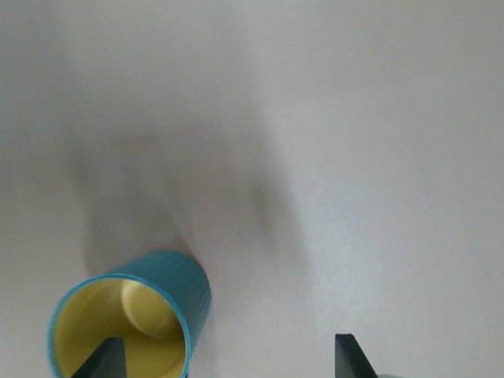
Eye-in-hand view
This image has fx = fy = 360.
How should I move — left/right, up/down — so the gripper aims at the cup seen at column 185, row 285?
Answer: Go 33 millimetres to the left and 4 millimetres up.
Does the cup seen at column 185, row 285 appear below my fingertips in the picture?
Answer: No.
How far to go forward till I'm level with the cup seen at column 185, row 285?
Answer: 70 millimetres ahead.
